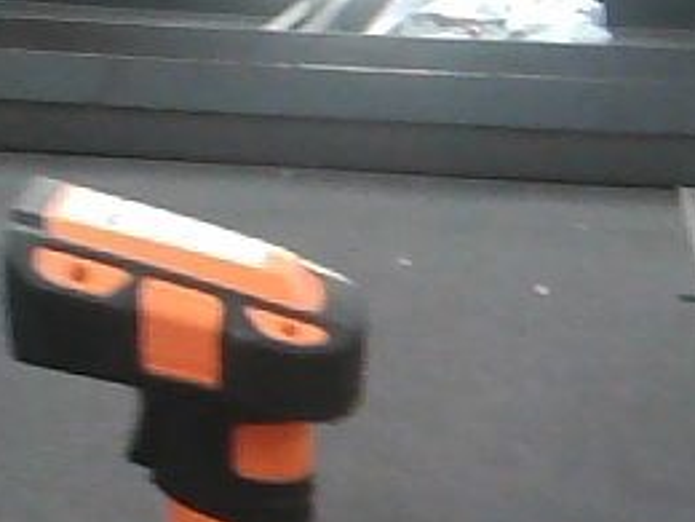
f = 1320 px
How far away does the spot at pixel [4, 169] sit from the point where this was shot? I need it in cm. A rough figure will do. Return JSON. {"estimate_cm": 101}
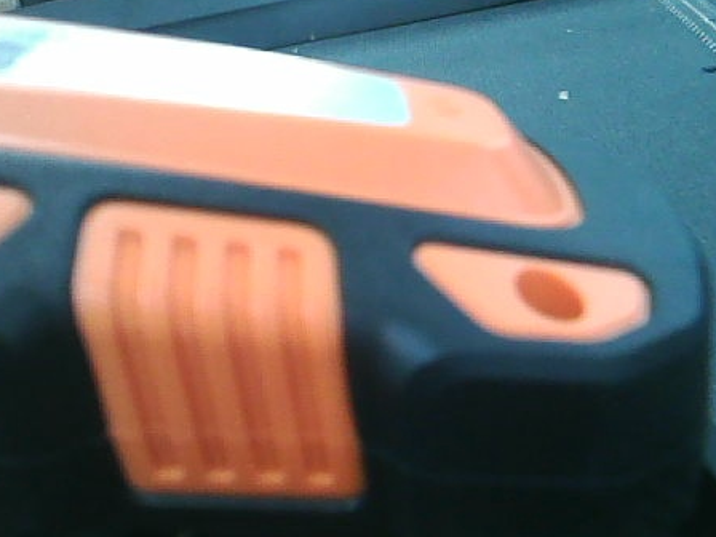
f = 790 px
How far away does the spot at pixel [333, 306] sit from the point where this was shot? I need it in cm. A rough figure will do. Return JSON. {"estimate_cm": 6}
